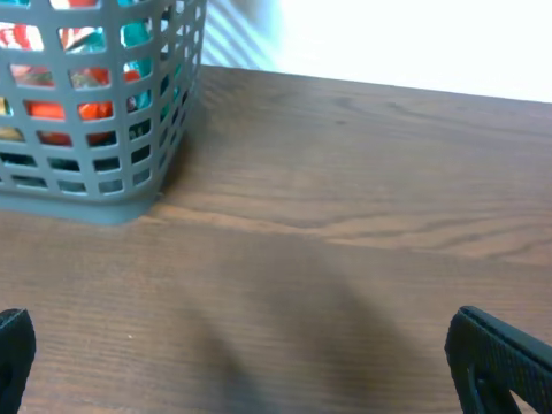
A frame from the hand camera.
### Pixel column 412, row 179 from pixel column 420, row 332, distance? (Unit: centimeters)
18.8 cm.

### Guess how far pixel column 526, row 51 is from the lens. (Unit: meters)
0.568 m.

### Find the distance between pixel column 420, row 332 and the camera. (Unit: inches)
11.0 in.

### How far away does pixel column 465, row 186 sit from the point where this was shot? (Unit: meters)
0.420 m.

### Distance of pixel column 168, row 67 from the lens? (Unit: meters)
0.260 m.

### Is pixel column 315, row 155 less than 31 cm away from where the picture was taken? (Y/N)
N.

